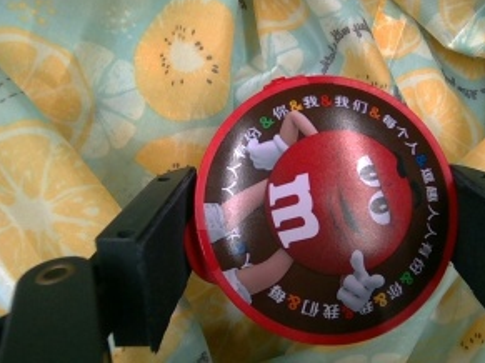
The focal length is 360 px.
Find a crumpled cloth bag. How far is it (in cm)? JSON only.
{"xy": [145, 55], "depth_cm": 14.0}
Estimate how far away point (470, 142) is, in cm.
16.8
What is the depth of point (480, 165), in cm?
13.6
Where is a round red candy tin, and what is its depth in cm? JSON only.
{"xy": [324, 213], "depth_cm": 8.4}
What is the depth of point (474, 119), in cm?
17.2
